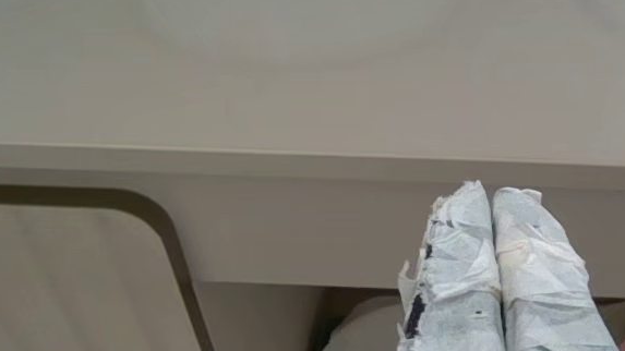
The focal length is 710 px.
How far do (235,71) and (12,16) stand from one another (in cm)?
16.4

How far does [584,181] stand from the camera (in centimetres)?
31.6

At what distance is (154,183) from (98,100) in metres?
0.052

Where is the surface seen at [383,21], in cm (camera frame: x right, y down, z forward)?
(4.5, -9.3, 44.1)

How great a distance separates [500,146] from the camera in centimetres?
32.7

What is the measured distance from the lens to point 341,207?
362 mm

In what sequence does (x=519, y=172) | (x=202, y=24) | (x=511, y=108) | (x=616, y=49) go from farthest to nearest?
(x=202, y=24) > (x=616, y=49) > (x=511, y=108) > (x=519, y=172)

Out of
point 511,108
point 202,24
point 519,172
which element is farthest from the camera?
point 202,24

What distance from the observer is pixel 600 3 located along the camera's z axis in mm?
440

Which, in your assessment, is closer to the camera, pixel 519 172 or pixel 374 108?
pixel 519 172

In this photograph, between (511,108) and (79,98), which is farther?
(79,98)

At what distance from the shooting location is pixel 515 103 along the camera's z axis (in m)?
0.357

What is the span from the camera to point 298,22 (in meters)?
0.446

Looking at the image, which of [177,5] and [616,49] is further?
[177,5]

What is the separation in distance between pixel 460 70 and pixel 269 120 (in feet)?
0.355

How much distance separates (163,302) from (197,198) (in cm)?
7.9

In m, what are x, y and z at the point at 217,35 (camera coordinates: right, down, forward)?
(-0.052, -0.080, 0.441)

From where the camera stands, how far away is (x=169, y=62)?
1.373ft

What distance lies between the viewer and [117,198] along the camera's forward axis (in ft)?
1.263

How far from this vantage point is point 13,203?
1.292ft

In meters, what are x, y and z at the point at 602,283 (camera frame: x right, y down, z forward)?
(0.159, 0.059, 0.363)

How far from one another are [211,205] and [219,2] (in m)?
0.155

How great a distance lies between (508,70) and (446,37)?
0.050 meters
